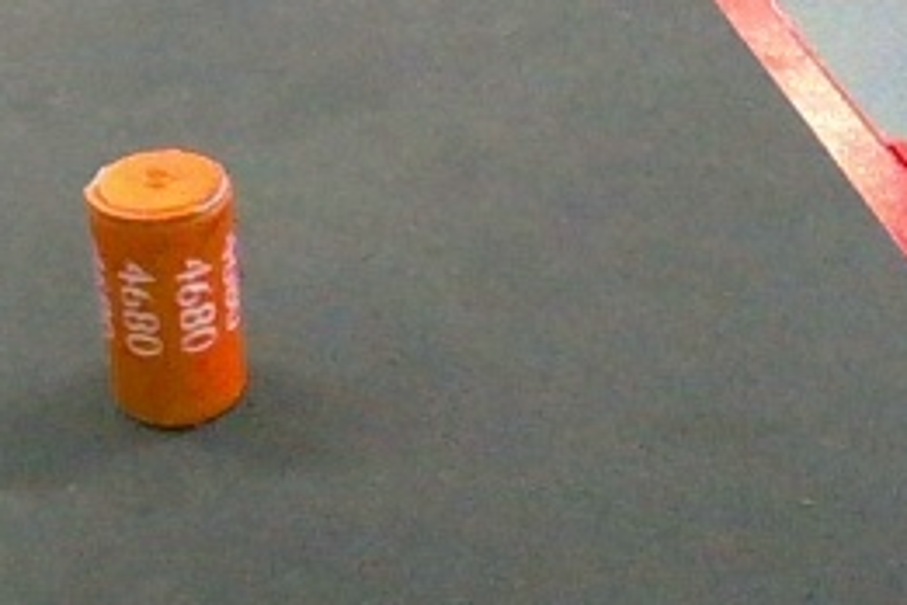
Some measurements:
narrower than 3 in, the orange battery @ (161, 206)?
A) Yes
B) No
A

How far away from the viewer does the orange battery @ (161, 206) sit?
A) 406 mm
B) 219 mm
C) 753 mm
A

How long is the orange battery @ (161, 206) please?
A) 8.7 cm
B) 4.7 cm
A

